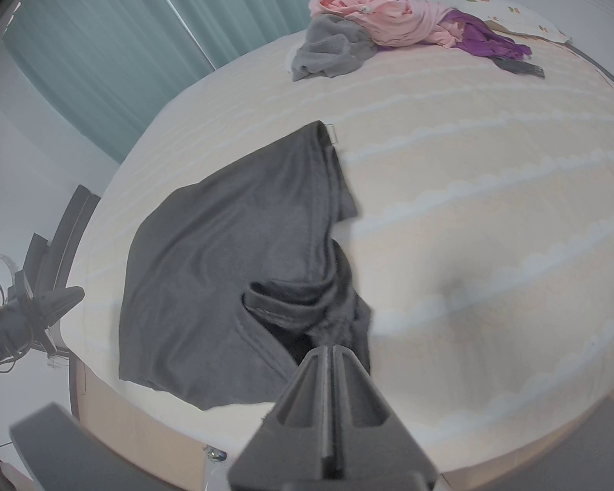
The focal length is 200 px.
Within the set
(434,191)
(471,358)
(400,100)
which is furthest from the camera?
(400,100)

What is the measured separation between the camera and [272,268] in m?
0.14

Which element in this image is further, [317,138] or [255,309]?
[317,138]

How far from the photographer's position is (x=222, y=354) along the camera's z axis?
0.12m

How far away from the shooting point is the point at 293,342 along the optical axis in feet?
0.37

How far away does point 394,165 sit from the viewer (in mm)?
161

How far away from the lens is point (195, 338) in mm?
135

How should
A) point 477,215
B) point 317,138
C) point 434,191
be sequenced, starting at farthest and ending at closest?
point 317,138 > point 434,191 > point 477,215

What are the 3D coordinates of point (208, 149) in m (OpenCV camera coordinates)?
(-0.176, -0.168, 0.316)

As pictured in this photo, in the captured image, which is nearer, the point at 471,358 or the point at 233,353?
the point at 471,358

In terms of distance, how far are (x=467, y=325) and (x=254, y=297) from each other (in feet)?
0.45

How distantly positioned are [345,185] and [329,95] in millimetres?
198

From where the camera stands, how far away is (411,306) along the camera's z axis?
11.2cm

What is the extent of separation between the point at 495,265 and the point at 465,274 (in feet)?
0.08

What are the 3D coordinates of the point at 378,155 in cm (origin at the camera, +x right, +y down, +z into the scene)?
(6.6, -8.5, 17.2)

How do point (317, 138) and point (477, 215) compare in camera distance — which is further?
point (317, 138)

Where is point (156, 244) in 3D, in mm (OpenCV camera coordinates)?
(-173, -2, 201)

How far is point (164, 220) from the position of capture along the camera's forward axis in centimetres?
21.0

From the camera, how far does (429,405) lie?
3.29 inches

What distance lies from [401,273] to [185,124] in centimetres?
64.8

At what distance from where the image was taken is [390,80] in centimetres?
22.3

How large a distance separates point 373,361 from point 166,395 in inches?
8.04

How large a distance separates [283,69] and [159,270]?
0.50 meters
